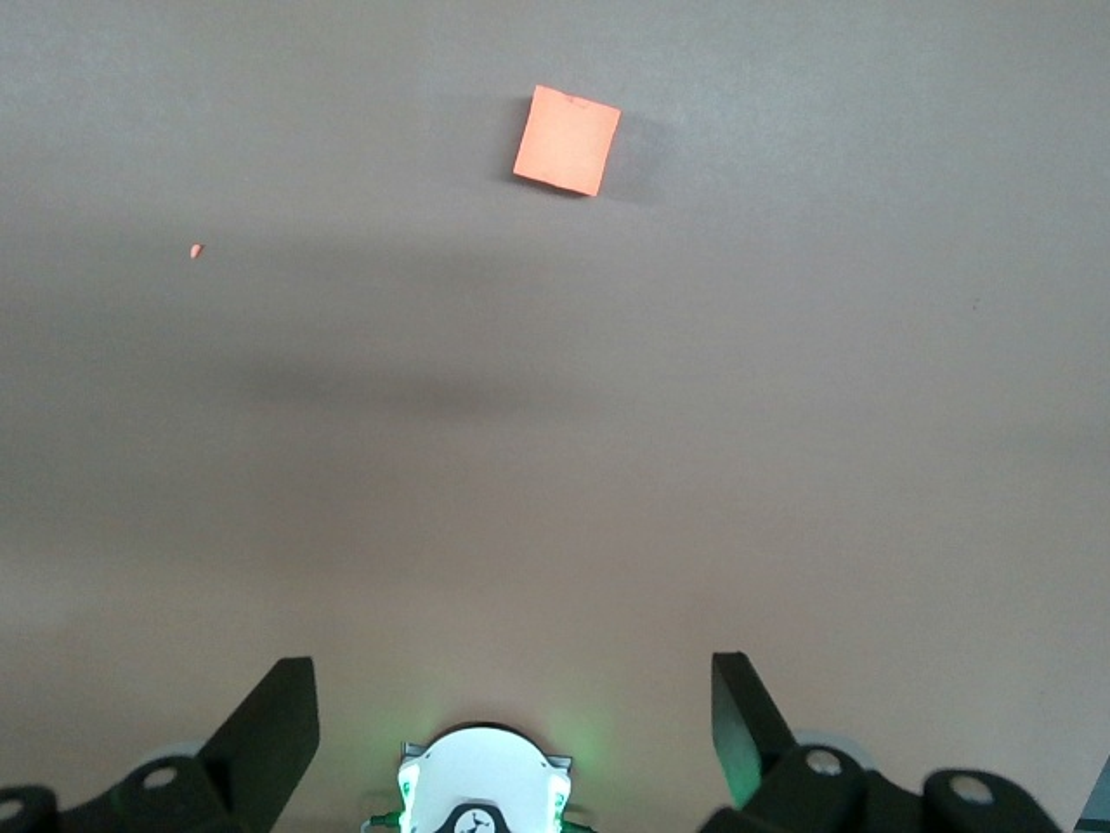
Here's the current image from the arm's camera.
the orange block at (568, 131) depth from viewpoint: 47 cm
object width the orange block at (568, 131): 6 cm
